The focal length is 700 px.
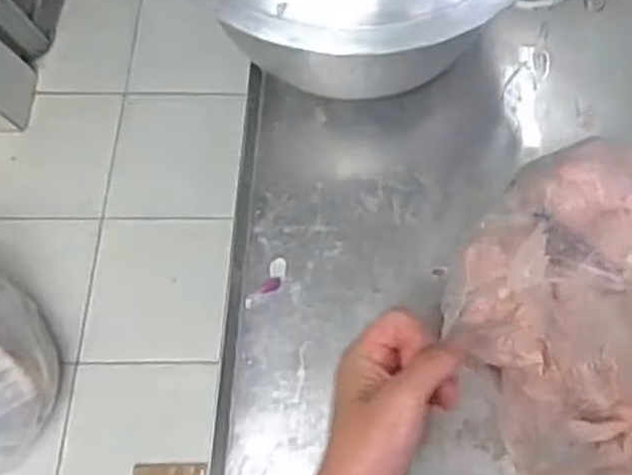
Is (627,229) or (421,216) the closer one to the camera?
(627,229)

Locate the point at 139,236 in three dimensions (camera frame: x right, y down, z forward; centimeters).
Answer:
(-38.7, -1.0, 171.3)

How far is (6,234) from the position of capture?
1743 mm

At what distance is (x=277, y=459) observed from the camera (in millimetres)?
650

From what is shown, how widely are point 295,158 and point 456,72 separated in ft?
0.657

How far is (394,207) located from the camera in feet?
2.276

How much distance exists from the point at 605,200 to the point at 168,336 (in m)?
1.367

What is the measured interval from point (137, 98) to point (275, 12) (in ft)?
4.368

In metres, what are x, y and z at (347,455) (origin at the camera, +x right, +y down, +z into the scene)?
(0.023, 0.135, 0.469)

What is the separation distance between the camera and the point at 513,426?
0.570 meters

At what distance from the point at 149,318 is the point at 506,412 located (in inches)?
49.97

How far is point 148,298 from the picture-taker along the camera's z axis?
1728mm

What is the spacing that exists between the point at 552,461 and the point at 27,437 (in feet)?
3.866

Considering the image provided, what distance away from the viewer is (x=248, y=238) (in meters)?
0.697

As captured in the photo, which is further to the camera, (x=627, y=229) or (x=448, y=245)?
(x=448, y=245)

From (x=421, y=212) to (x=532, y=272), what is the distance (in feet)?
0.624

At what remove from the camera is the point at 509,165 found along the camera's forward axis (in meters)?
0.693

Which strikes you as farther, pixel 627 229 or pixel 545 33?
pixel 545 33

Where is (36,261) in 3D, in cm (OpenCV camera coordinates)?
(-60.5, 4.1, 173.2)

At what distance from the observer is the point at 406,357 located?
493 millimetres

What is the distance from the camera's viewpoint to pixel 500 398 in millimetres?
575
